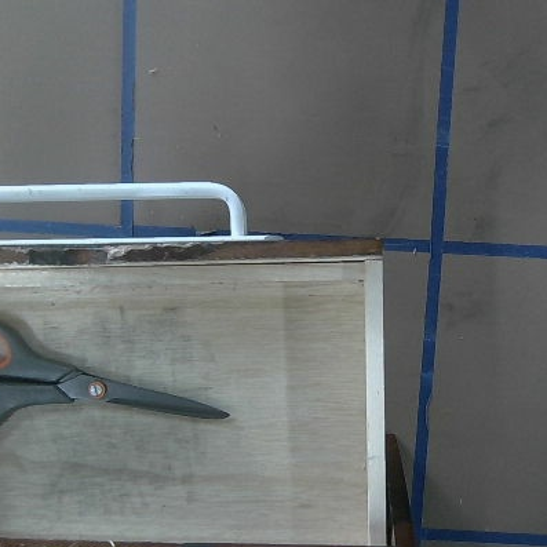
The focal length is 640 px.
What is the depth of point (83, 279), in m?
0.35
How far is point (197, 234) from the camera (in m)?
0.50
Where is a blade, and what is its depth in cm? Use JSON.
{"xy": [84, 387], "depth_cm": 38.9}
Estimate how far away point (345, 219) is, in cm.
49.9
